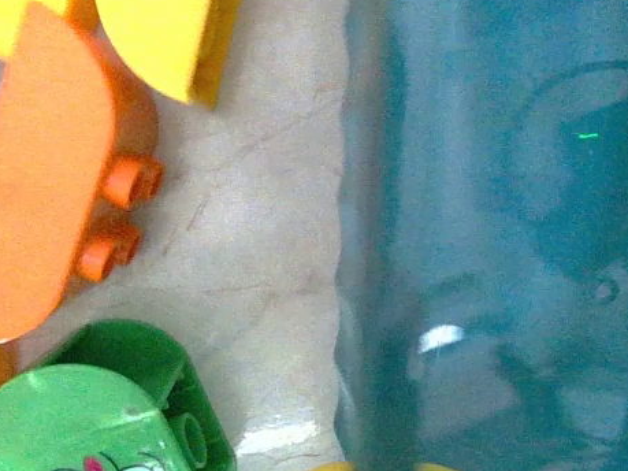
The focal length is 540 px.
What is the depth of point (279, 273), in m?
0.134
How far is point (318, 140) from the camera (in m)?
0.128
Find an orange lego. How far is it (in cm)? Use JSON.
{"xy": [62, 166], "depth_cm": 9.2}
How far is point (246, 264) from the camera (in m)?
0.133
